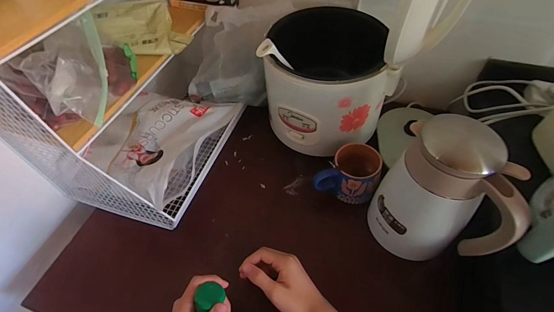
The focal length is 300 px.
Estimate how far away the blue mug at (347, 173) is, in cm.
58.8
